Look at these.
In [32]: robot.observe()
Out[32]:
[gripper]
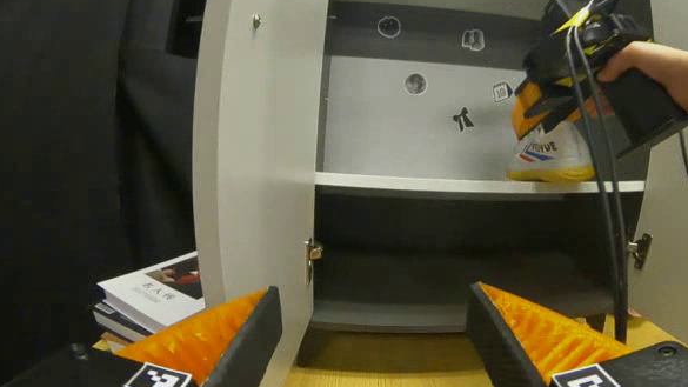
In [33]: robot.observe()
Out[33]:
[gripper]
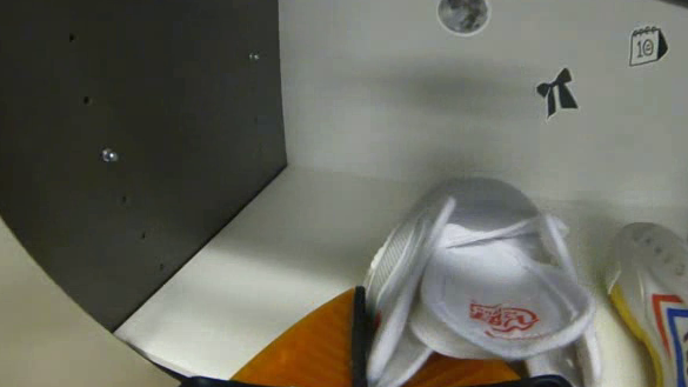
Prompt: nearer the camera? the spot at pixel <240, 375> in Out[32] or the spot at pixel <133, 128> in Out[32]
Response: spot at pixel <240, 375> in Out[32]

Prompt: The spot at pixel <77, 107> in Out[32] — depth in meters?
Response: 0.696

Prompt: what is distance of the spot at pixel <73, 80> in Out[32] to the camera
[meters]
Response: 0.667

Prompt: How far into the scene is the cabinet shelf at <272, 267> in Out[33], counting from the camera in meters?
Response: 0.254

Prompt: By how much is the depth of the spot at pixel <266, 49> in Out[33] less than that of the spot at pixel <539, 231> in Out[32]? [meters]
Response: 0.366

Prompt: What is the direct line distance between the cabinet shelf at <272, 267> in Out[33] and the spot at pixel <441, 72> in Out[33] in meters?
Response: 0.221

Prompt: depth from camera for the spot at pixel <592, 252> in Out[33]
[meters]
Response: 0.265

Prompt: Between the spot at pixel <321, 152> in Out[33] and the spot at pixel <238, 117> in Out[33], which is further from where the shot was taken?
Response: spot at pixel <321, 152> in Out[33]

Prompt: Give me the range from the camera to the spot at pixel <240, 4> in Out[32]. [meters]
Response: 0.167

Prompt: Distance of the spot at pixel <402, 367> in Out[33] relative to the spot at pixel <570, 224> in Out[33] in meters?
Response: 0.290

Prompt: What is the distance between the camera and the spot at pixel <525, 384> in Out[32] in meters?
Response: 0.084

